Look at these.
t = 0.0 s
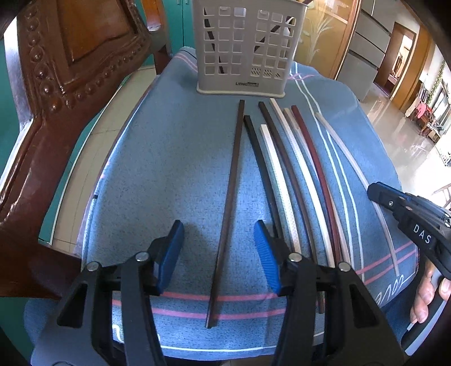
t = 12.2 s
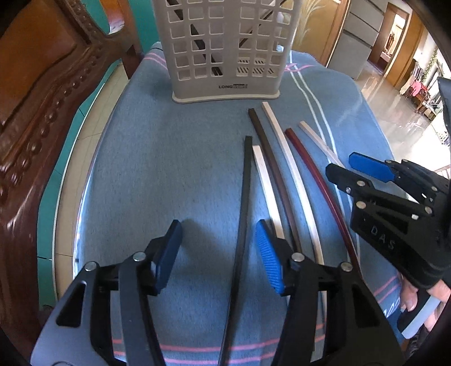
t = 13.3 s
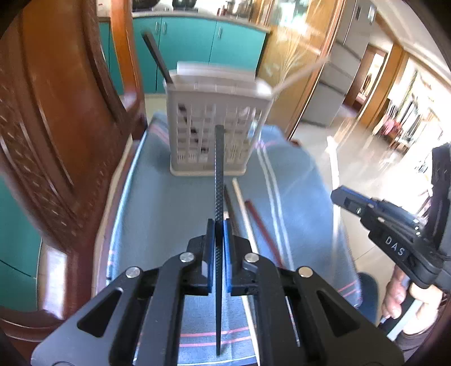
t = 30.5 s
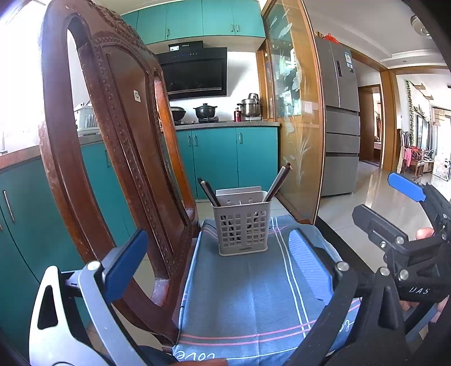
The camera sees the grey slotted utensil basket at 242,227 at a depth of 41.3 cm.
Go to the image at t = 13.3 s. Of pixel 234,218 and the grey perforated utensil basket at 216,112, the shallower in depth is the grey perforated utensil basket at 216,112.
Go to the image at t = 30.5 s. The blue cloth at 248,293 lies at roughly 30.9 cm from the camera.
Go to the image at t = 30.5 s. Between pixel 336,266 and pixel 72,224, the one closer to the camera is pixel 336,266.
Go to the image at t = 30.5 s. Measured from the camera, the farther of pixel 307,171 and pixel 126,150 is pixel 307,171.
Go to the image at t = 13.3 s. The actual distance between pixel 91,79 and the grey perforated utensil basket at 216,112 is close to 16.4 cm.
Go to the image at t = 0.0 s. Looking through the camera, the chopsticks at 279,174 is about 14.8 cm away.
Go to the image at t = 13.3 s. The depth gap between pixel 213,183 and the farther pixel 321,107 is 116.4 cm.
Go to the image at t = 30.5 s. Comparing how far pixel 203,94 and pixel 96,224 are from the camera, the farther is pixel 203,94.
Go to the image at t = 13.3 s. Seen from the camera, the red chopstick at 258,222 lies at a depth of 25.7 cm.
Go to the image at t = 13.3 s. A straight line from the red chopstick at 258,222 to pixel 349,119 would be 352.4 cm long.
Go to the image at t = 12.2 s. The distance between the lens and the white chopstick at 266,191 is 13.1 cm.
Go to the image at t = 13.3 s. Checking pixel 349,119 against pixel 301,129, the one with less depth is pixel 301,129.
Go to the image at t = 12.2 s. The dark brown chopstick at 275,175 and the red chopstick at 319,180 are 4.4 cm apart.
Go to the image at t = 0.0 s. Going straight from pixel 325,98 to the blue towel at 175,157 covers 26.1 cm.
